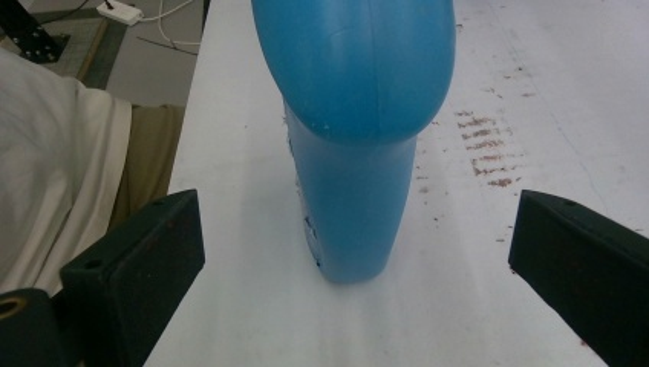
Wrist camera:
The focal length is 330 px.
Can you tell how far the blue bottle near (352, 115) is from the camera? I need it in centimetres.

8 centimetres

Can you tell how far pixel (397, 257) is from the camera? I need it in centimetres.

21 centimetres

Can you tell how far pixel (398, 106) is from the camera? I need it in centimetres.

8 centimetres

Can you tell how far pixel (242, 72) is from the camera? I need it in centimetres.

31 centimetres

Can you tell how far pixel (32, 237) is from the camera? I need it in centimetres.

27 centimetres

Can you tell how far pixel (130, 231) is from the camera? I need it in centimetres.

7 centimetres

